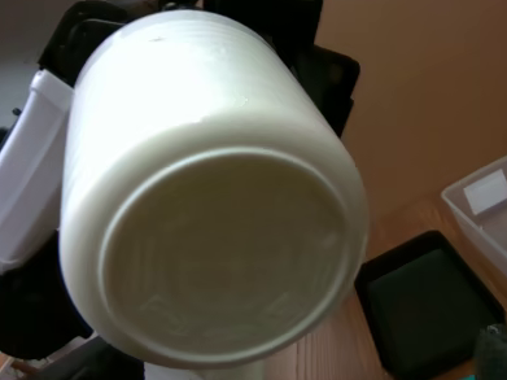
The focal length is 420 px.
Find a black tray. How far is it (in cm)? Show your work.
Location: (427, 301)
Opposite edges: (372, 334), (478, 279)
Size in the image = sqrt((478 - 372)**2 + (334 - 279)**2) = 119 px
True size ~ 19.4 cm
Distance = focal length * true size / size in the image = 420 * 19.4 / 119 = 68.5 cm
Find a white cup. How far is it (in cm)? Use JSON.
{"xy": [214, 214], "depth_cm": 6.7}
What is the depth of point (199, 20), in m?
0.113
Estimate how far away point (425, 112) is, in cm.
92.3
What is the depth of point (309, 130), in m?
0.070
